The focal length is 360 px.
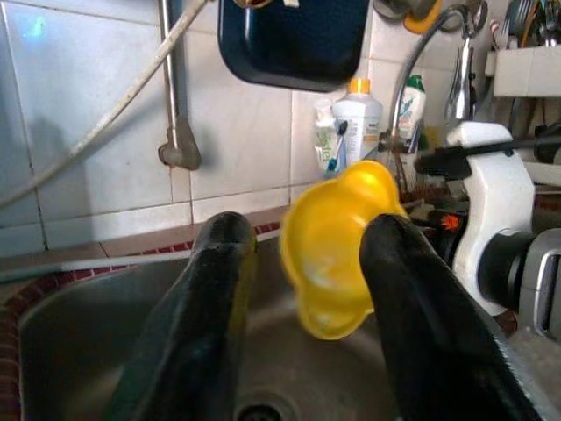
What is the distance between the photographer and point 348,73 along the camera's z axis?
0.62 m

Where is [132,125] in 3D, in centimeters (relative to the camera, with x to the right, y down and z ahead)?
(-19.4, -10.9, 45.6)

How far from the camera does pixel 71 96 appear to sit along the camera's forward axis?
1.341ft

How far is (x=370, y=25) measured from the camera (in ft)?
2.20

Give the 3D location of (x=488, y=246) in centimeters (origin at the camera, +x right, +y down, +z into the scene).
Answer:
(11.4, 2.1, 19.4)

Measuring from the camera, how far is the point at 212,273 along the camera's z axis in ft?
0.23

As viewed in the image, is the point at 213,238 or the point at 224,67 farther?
the point at 224,67

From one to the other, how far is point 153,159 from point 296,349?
333 millimetres

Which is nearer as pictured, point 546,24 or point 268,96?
point 268,96

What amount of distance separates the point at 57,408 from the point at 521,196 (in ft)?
1.39

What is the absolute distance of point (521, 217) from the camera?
200 millimetres

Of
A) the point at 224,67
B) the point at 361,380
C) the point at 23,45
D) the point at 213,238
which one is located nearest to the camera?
the point at 213,238

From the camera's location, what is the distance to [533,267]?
16.9 cm

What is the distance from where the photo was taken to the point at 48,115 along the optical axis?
39.9cm

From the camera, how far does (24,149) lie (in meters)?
0.39

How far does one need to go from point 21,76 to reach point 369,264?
0.45 m

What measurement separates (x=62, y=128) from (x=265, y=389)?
396mm
